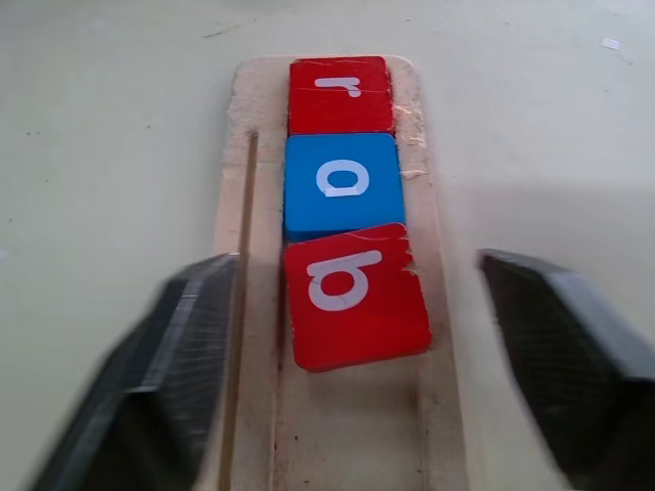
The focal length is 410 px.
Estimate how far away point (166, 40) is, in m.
0.143
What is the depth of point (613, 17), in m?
0.145
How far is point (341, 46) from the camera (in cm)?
14.1
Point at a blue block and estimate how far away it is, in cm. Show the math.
Location: (331, 199)
Endpoints: (284, 188), (400, 184)
Span in pixels = √((400 − 284)² + (188 − 184)²) = 116 px
Actual span ≈ 3.0 cm
Distance from the camera = focal length × actual span ÷ span in pixels = 410 × 3.0 ÷ 116 = 10.6 cm
